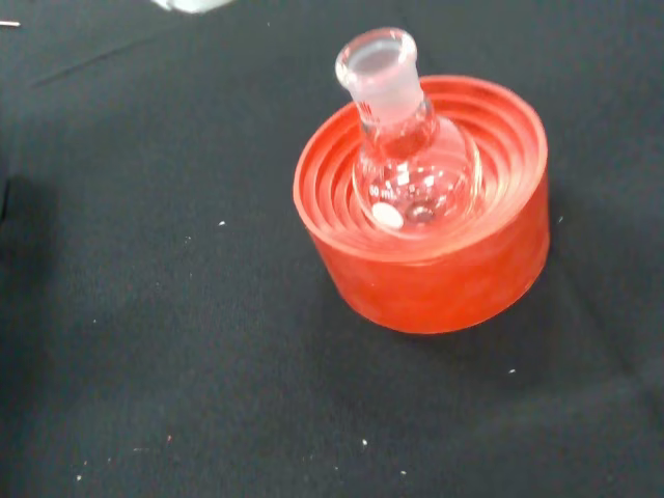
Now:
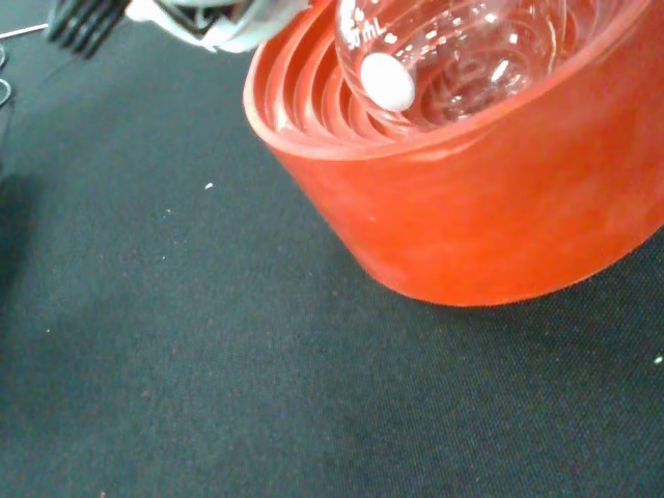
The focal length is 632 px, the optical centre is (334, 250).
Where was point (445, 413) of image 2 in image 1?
[400, 393]
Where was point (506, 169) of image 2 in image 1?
[450, 273]
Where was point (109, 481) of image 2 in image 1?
[175, 429]
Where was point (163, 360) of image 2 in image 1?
[203, 350]
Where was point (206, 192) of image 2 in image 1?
[220, 228]
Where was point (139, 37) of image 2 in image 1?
[129, 67]
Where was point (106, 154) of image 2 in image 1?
[118, 177]
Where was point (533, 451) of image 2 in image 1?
[447, 415]
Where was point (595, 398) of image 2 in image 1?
[479, 389]
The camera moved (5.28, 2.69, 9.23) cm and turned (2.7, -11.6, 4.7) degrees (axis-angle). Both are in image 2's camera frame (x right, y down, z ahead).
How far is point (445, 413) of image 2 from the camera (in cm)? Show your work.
Same point in image 1: (400, 393)
Lens distortion: small
With the camera's turn undone = (400, 393) rotated by (-2.7, 11.6, -4.7) degrees = (549, 420)
Disparity in x = 549 - 445 = 104 px
Pixels from centre = 549 - 334 = 215 px
Depth = (focal length · move right - pixels from centre · move ahead) / disparity = (632 · 5.28 - 215 · 9.23) / 104 = (3336.96 - 1984.45) / 104 = 1352.51 / 104 = 13.0 cm
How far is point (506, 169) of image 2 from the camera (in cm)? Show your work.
Same point in image 1: (450, 273)
Lens distortion: small
With the camera's turn undone = (450, 273) rotated by (-2.7, 11.6, -4.7) degrees = (593, 290)
Disparity in y = 290 - 169 = 121 px
Pixels from centre = 290 - 250 = 40 px
Depth = (focal length · move down - pixels from centre · move ahead) / disparity = (632 · 2.69 - 40 · 9.23) / 121 = (1700.08 - 369.2) / 121 = 1330.88 / 121 = 11.0 cm
